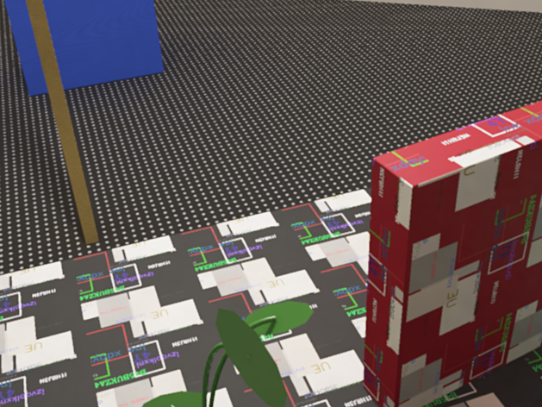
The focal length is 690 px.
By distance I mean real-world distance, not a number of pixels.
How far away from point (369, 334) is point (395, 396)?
0.225 feet

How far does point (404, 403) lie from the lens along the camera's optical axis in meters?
0.736

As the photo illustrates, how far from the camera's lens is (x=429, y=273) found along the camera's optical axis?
64.3 centimetres

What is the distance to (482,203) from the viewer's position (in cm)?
63.0

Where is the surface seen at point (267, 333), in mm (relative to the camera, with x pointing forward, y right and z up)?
(502, -3, -94)

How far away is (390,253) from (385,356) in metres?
0.132

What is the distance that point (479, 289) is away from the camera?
2.288 ft

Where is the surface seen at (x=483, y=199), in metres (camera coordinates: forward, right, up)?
(0.628, 0.192, 0.003)

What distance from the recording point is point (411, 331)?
67.6cm

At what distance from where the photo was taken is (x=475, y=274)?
681 mm

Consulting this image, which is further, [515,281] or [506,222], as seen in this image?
[515,281]

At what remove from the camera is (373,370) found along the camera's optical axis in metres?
0.746

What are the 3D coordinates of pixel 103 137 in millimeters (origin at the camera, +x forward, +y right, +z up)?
(2770, -670, 264)

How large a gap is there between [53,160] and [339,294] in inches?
77.69

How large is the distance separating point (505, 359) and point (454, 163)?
0.310 m

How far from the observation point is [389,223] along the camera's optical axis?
2.040 feet

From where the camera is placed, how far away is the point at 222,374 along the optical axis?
0.808 meters

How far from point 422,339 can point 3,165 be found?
7.470 ft

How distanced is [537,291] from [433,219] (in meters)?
0.224
